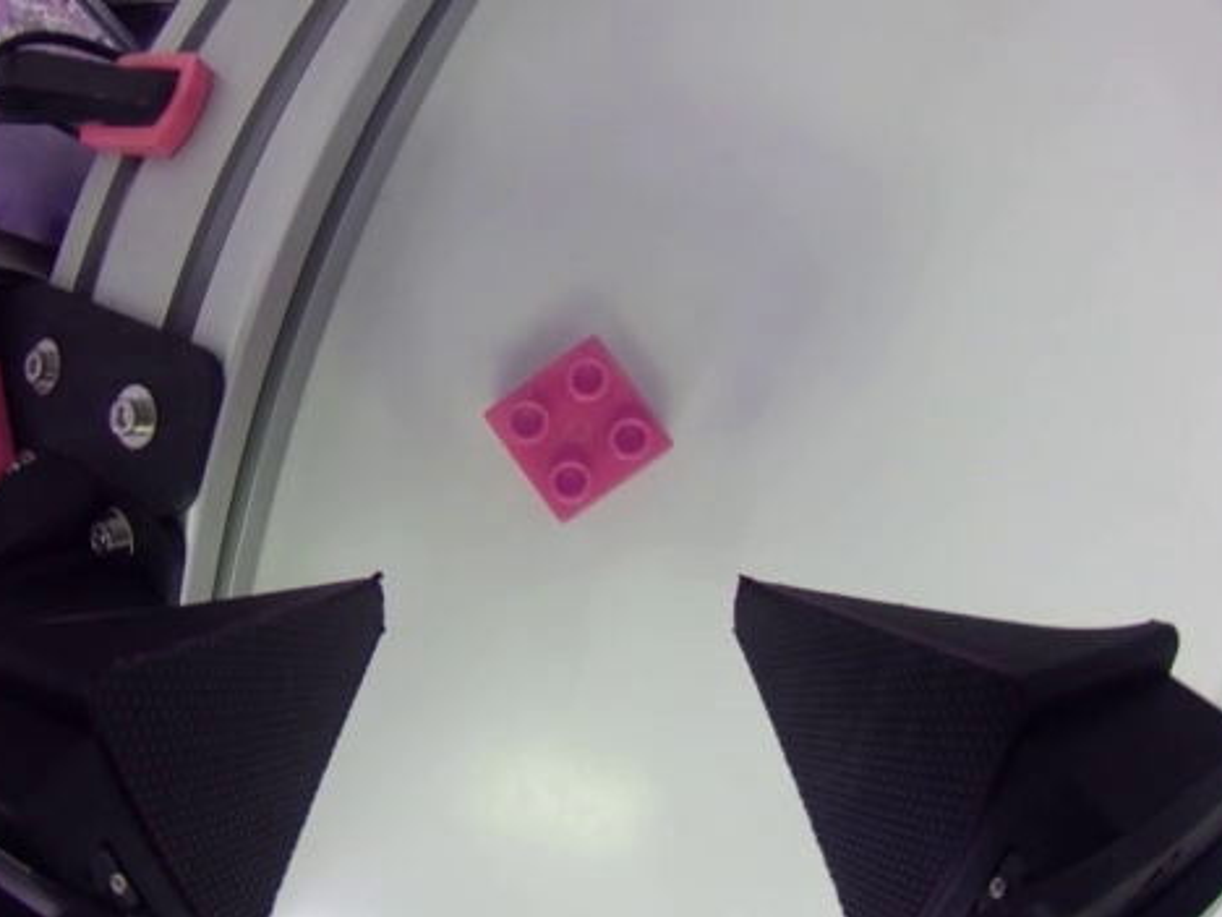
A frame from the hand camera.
For the pink brick, the width is 31 millimeters.
The photo places the pink brick at a depth of 135 millimeters.
